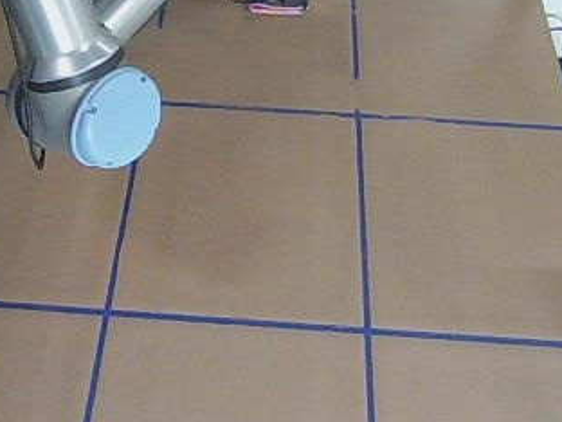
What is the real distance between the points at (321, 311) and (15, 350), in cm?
46.3
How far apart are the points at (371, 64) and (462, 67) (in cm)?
17.5
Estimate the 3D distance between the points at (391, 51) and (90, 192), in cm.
64.6
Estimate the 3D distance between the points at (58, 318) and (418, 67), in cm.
80.3
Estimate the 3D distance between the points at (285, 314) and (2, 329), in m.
0.429
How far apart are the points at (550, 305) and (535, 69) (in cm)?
48.5
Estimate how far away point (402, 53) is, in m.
1.324
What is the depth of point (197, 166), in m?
1.170
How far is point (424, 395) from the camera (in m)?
0.952
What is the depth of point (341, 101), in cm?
125.1
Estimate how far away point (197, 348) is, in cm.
98.8
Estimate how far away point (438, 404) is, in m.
0.944
